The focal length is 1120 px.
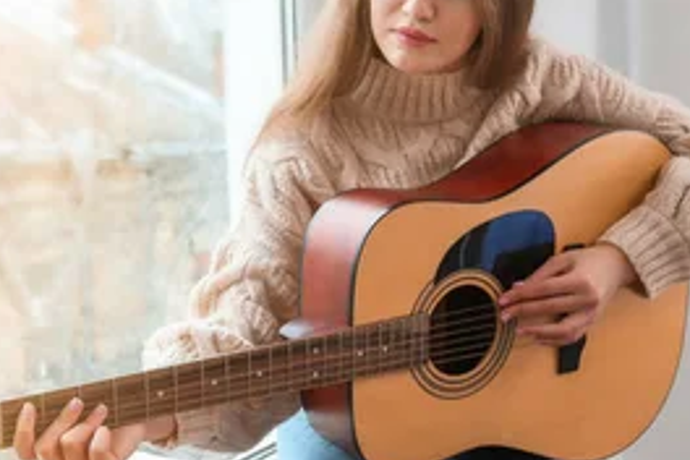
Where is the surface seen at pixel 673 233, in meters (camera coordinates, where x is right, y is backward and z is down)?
(0.35, -1.24, 0.00)

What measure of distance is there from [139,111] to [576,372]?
67 centimetres

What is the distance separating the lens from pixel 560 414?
1.23m

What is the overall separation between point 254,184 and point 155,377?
34cm

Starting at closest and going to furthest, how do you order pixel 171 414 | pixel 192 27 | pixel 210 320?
pixel 171 414 → pixel 210 320 → pixel 192 27

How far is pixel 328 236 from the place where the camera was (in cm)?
108

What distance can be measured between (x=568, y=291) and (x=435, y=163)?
21 cm

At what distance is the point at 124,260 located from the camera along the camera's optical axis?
1.50 metres

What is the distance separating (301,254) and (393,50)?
0.25 metres

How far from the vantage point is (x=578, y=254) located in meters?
1.20

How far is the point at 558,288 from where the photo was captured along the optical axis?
118 cm

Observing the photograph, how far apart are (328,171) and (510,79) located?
235 millimetres

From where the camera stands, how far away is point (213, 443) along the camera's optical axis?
1.10 meters

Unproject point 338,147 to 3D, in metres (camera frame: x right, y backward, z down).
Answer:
(-0.01, -1.24, -0.09)

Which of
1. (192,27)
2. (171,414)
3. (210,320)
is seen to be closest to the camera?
(171,414)

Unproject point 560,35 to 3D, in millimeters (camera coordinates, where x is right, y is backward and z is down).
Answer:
(307, -1669, -280)

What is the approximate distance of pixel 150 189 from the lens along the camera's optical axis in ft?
5.06

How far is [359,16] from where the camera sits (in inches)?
49.1

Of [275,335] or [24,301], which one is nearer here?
[275,335]

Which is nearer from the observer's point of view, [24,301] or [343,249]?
[343,249]

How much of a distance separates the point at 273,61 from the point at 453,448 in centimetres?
76

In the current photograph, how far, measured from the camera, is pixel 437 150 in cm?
127
